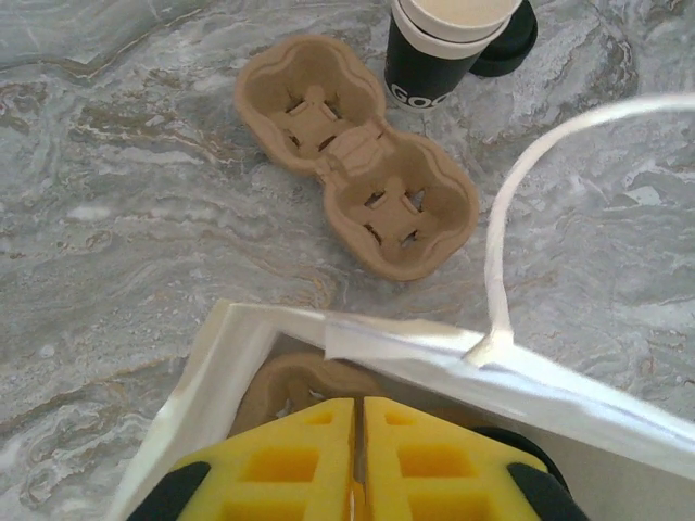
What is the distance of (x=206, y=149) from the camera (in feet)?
1.22

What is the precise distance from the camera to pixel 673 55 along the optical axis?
17.39 inches

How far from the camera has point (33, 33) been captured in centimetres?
37.9

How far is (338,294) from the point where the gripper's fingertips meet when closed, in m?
0.27

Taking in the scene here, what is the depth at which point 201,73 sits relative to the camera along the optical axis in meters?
0.39

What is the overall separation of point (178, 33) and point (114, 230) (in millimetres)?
195

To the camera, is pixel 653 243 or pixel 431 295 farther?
pixel 653 243

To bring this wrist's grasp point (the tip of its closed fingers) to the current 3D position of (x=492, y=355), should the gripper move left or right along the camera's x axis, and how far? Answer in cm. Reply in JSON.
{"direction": "right", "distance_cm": 2.9}

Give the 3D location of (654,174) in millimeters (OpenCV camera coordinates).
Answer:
(295, -85, 412)

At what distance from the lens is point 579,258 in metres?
0.39

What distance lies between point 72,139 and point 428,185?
0.31 metres

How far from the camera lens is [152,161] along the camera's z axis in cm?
36.6

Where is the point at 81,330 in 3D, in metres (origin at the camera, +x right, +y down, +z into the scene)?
(-0.214, 0.055, 0.334)

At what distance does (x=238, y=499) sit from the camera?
58 mm

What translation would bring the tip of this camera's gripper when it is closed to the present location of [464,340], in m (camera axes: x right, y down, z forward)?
(0.023, -0.018, 0.001)

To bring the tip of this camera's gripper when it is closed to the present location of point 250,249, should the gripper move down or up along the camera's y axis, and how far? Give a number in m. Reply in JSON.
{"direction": "up", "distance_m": 0.045}

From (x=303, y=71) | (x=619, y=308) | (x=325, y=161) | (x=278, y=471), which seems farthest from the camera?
(x=619, y=308)

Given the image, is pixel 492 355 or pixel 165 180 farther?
pixel 165 180

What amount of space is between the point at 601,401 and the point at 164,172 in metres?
0.36

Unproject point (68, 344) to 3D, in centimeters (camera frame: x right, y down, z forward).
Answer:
(-22.3, 6.6, 33.1)

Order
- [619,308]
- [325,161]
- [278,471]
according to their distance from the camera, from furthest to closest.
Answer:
[619,308]
[325,161]
[278,471]

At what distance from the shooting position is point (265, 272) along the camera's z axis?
35.7 cm

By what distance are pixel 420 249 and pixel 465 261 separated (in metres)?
0.07

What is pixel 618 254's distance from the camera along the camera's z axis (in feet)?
1.28

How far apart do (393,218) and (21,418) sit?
0.33 meters

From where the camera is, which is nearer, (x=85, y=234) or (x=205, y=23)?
(x=85, y=234)

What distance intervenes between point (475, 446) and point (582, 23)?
1.684 ft
